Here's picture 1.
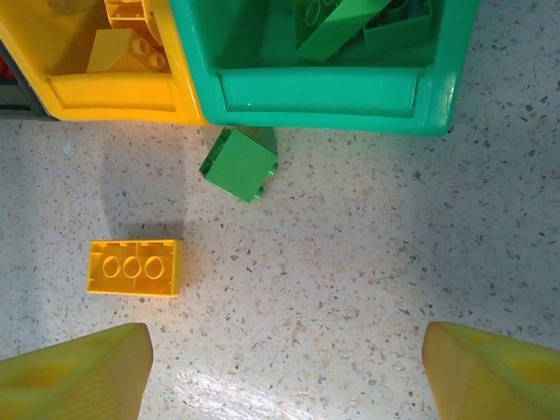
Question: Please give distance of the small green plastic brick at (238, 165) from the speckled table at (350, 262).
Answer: 0.078 m

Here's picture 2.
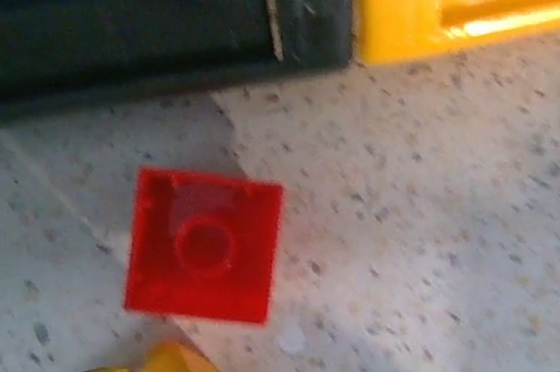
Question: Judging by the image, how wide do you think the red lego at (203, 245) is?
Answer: 0.031 m

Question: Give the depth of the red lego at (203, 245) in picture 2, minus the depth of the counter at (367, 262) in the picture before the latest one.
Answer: -0.047 m

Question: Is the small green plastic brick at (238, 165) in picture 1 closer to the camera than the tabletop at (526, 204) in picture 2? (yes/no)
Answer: no

